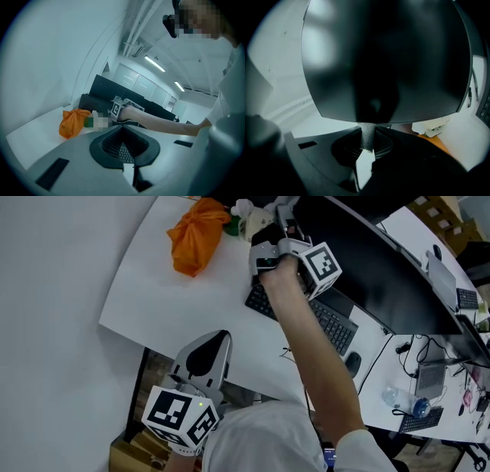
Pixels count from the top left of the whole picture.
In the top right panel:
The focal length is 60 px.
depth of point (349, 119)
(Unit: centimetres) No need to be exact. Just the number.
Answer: 8
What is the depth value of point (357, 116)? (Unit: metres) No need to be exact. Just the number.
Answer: 0.08
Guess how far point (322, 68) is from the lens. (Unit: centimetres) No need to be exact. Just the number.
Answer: 5
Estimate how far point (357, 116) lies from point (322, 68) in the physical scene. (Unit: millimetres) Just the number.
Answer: 77
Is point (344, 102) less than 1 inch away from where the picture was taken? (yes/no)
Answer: No.
